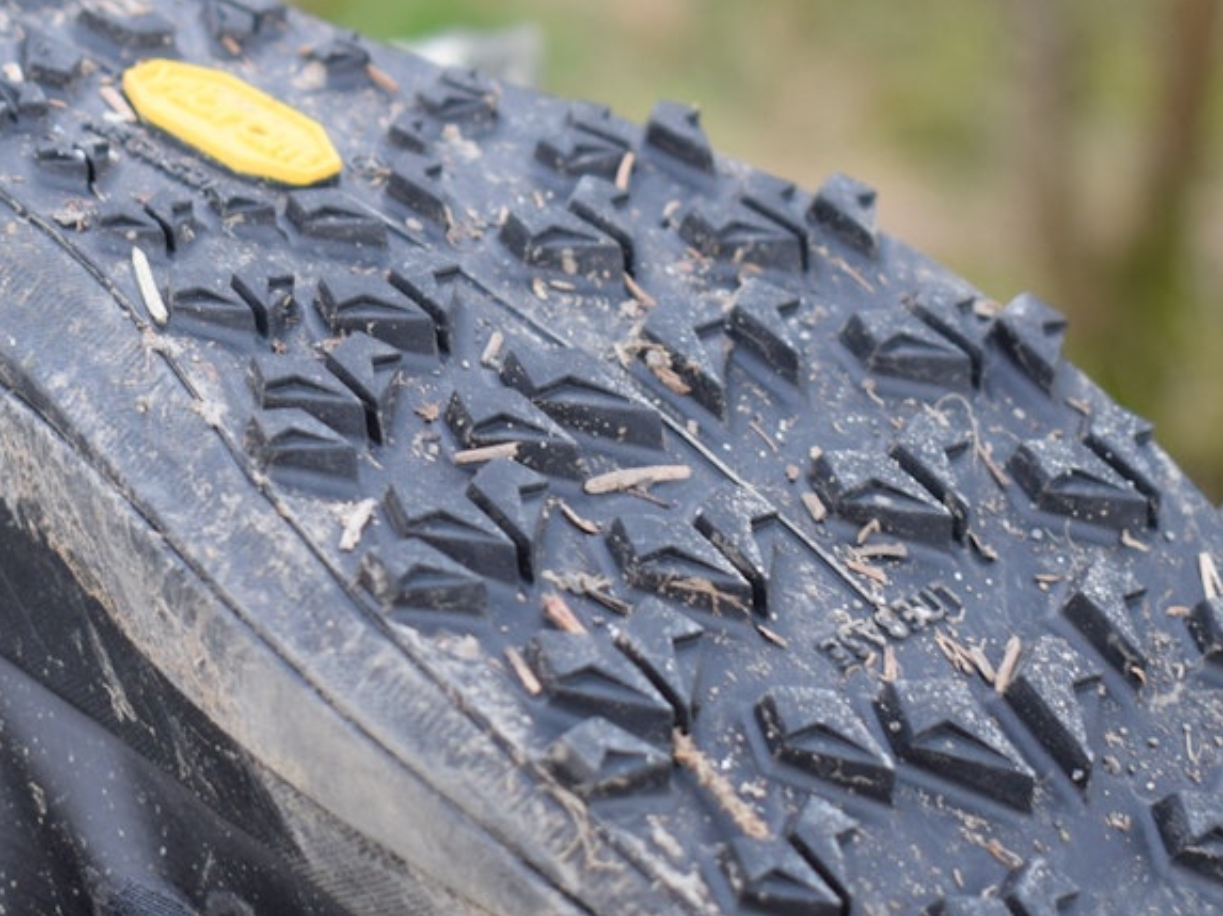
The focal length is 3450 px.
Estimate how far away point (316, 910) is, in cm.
35.3
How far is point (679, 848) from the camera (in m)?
0.332
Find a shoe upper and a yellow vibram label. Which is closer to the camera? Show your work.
Shoe upper: pixel (282, 588), depth ≈ 34.4 cm
Yellow vibram label: pixel (231, 122), depth ≈ 39.3 cm
Comparison: 34.4 < 39.3
Answer: shoe upper
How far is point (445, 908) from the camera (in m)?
0.341
